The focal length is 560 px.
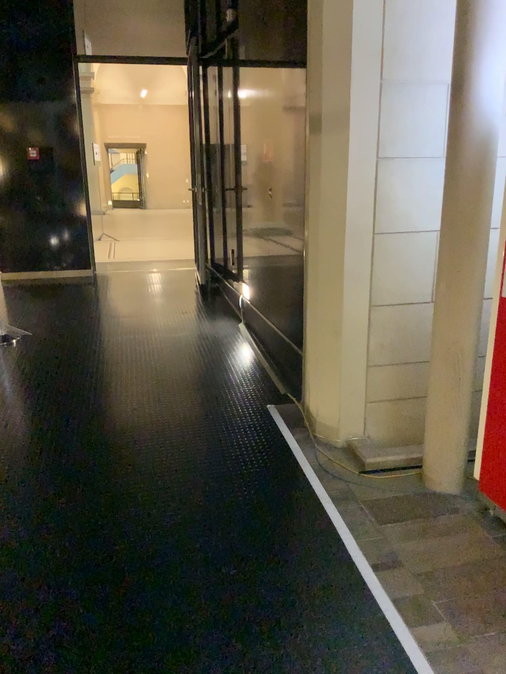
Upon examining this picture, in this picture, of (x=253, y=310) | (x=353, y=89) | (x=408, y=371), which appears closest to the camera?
(x=353, y=89)

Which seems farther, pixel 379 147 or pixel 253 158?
pixel 253 158

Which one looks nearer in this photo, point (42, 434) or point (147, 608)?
point (147, 608)

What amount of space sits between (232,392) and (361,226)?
139 centimetres

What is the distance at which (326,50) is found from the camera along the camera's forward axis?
2871 millimetres

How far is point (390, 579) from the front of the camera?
2.23 metres

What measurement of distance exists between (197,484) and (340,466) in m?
0.86

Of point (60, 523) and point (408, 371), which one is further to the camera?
point (408, 371)

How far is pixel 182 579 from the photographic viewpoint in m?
2.13

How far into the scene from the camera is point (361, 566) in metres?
2.21

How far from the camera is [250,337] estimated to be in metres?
4.69

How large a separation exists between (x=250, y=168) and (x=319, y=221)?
1.32 metres

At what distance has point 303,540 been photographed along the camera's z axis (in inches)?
92.0

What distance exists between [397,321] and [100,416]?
1.86 metres

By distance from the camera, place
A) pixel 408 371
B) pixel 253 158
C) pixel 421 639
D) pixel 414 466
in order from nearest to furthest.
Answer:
pixel 421 639, pixel 414 466, pixel 408 371, pixel 253 158

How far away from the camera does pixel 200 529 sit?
7.93 feet

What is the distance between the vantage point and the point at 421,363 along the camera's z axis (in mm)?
3336

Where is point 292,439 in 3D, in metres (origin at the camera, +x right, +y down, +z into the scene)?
(0.23, 0.62, 3.15)

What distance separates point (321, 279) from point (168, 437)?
1.23 metres

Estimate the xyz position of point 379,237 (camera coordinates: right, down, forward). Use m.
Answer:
(0.70, -0.51, 3.06)

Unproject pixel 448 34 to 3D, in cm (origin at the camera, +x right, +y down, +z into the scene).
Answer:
(101, -152, 288)

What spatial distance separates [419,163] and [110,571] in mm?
2486

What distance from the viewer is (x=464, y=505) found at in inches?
108
